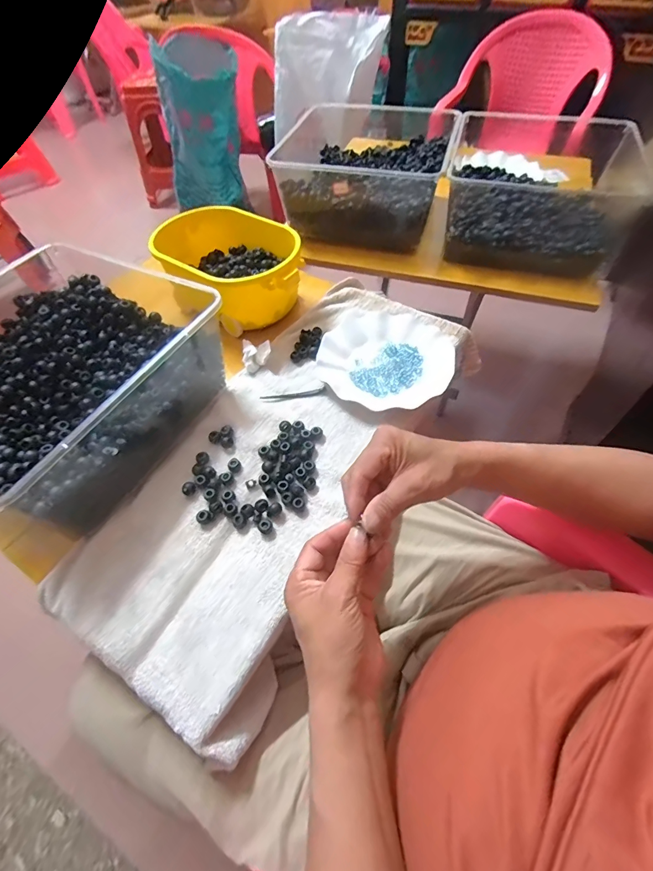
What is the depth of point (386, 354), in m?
0.55
